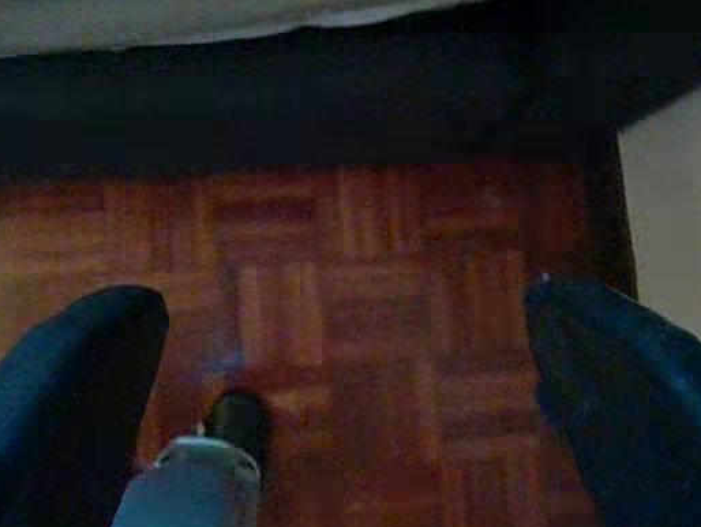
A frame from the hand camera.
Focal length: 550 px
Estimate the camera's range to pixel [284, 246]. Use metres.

~0.691 metres.

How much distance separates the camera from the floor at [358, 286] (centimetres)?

~69.6 centimetres.

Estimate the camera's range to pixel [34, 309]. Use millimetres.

~667 millimetres.

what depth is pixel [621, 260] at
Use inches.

~28.2 inches.

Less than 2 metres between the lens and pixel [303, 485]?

Yes.

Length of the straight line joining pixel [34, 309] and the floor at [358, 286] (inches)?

~15.7 inches.

